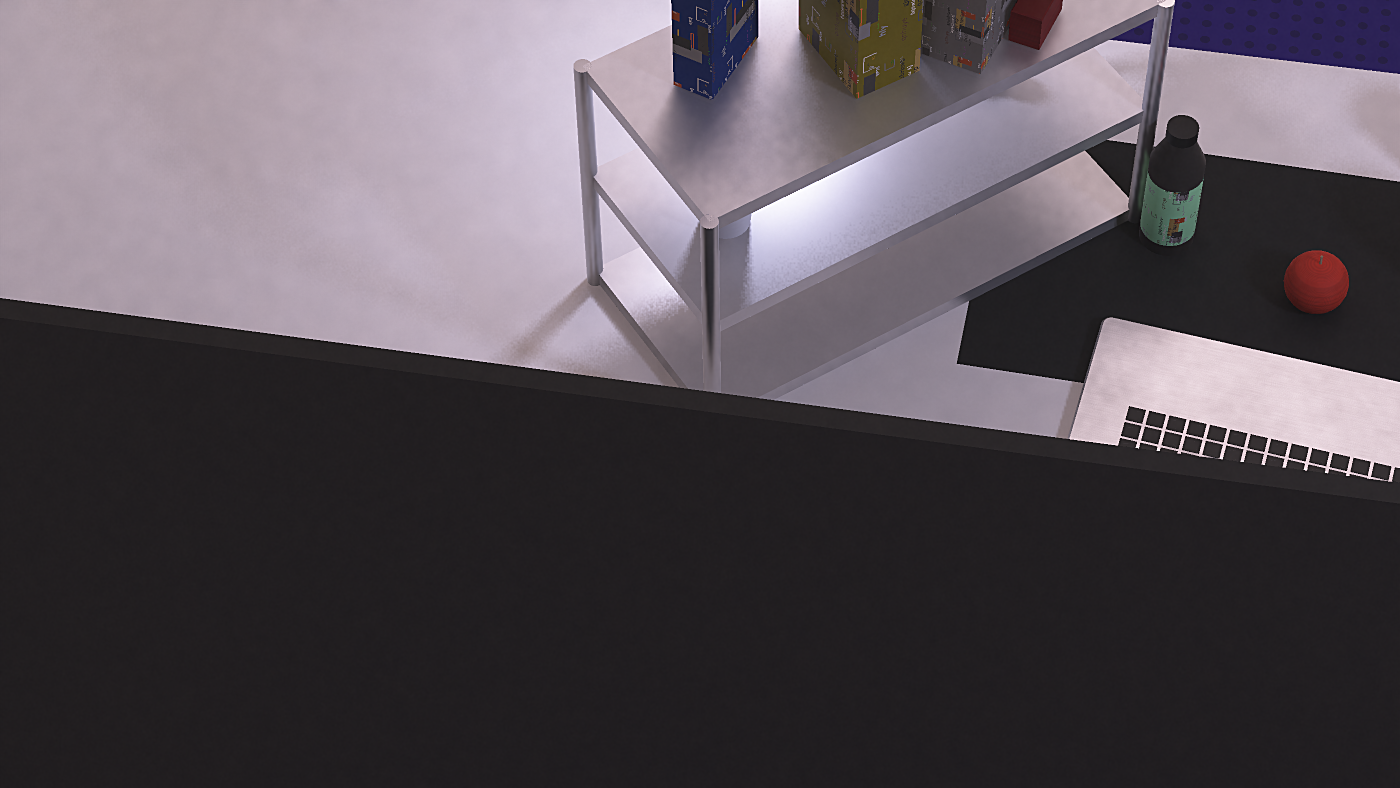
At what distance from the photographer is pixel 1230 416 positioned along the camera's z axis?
9.924ft

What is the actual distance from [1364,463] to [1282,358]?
5.39 inches

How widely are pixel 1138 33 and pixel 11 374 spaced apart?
2.215m

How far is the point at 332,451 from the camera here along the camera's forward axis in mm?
2749

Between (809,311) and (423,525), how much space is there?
1.588 feet

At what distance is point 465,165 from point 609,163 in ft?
0.848

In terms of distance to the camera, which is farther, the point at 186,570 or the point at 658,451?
the point at 186,570

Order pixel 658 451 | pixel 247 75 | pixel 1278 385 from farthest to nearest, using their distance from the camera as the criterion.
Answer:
pixel 247 75, pixel 1278 385, pixel 658 451

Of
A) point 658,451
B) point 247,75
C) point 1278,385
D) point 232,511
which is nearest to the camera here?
point 658,451

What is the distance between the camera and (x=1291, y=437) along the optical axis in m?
3.009

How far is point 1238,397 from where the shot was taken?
9.967 feet

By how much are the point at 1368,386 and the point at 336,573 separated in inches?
38.10

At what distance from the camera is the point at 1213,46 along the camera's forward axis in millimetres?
4533

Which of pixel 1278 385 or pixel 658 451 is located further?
pixel 1278 385

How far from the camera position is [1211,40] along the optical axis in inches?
178.73

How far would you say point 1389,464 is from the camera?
2990mm

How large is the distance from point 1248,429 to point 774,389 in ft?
1.437

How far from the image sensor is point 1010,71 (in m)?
2.897

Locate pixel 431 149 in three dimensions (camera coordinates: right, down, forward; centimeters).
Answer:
(-26.6, -24.3, 325.1)

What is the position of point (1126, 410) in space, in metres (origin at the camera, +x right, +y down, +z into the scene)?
(0.394, 0.015, 3.030)

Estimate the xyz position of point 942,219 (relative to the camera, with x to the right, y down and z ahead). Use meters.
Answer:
(0.222, -0.160, 2.999)

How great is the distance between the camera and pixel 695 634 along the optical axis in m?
2.877
